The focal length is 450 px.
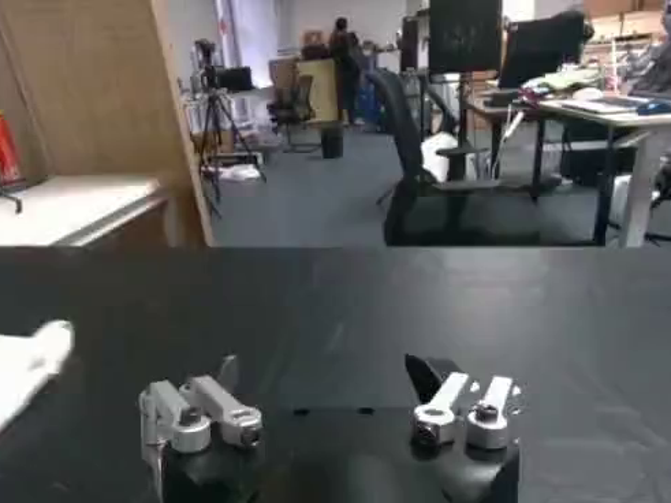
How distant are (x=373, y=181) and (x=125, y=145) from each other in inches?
117.17

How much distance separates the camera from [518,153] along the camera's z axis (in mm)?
4050

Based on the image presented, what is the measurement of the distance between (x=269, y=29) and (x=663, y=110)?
17.227 ft

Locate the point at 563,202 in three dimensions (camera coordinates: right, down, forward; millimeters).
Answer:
(1566, -333, 3184)

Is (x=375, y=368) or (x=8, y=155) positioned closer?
(x=375, y=368)

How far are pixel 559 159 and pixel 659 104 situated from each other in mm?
2504

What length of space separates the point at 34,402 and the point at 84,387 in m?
0.040

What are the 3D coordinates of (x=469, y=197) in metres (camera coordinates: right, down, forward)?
(0.432, -0.175, 1.486)

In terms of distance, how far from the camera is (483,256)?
566 mm

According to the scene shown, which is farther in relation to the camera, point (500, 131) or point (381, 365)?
point (500, 131)

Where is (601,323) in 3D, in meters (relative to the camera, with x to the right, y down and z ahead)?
(0.237, 0.064, 0.413)

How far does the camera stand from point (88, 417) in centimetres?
33.7

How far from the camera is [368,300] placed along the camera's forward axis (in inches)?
19.01

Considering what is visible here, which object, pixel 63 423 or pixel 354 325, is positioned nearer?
pixel 63 423

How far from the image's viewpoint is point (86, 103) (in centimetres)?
141.4

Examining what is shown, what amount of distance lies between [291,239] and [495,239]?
5.413 ft

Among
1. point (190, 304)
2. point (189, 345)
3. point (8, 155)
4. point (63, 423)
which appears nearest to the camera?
point (63, 423)

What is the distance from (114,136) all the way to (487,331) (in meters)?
1.439

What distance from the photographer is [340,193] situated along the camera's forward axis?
3.919 m

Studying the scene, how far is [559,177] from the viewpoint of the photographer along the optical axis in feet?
11.504

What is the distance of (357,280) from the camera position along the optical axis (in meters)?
0.527

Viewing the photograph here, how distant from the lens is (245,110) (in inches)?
231.10

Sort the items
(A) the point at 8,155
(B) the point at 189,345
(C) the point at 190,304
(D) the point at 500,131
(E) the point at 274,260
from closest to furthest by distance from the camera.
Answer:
(B) the point at 189,345
(C) the point at 190,304
(E) the point at 274,260
(A) the point at 8,155
(D) the point at 500,131
